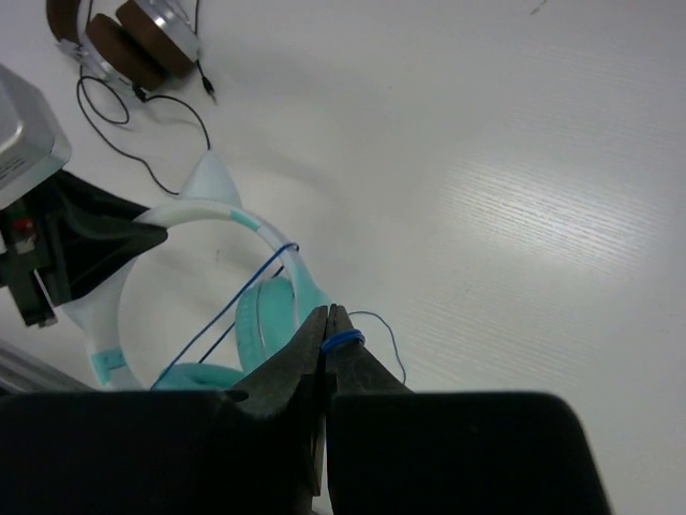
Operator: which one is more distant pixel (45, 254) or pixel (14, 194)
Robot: pixel (45, 254)
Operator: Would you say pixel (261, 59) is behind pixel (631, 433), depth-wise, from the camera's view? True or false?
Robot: true
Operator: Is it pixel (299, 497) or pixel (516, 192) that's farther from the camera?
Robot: pixel (516, 192)
